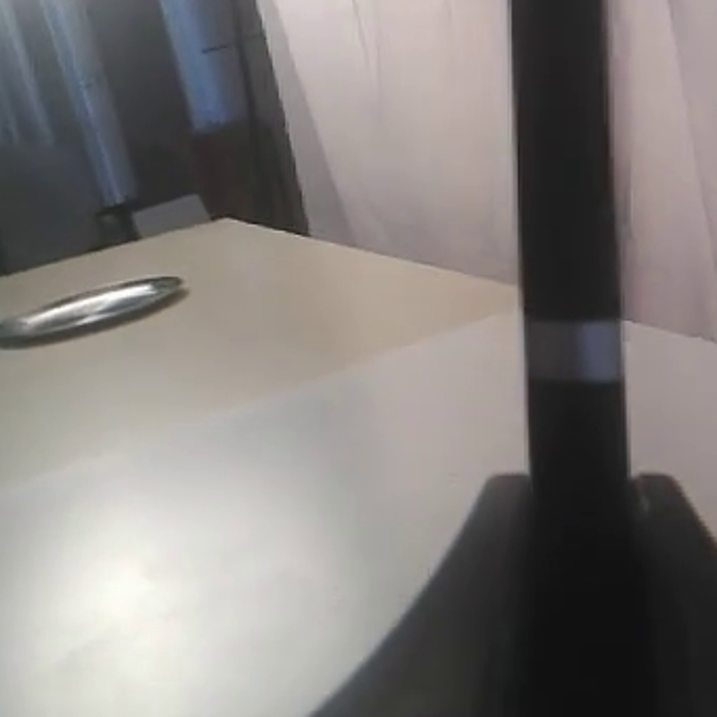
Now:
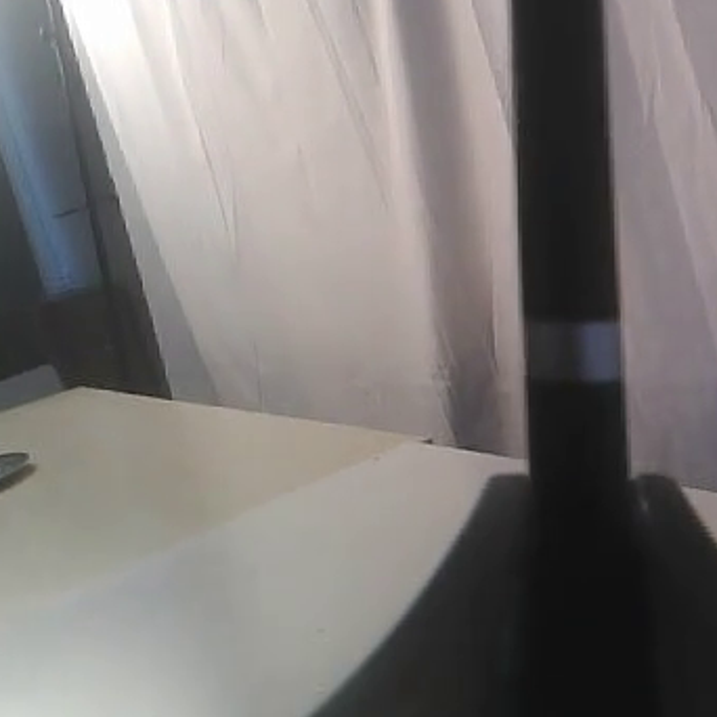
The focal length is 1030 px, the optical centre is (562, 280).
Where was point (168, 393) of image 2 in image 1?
[306, 228]
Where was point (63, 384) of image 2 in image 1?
[210, 214]
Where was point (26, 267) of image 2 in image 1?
[175, 99]
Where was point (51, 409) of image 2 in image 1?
[199, 238]
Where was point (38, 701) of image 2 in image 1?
[201, 504]
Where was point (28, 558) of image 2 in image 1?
[185, 374]
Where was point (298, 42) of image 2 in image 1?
out of view
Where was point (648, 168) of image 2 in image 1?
out of view
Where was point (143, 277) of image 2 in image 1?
[286, 117]
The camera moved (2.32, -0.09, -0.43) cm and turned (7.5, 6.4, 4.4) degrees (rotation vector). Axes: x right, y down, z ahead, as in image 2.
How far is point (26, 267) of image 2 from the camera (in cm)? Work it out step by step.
Same point in image 1: (175, 99)
Lens distortion: small
With the camera's turn undone = (175, 99) rotated by (-7.5, -6.4, -4.4) degrees = (35, 266)
Shift in x = 35 - 26 = 9 px, too small to triangulate
Depth ≈ 289.8 cm
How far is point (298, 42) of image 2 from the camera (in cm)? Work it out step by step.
Same point in image 1: out of view, so can't triangulate
Depth ≈ 126.8 cm
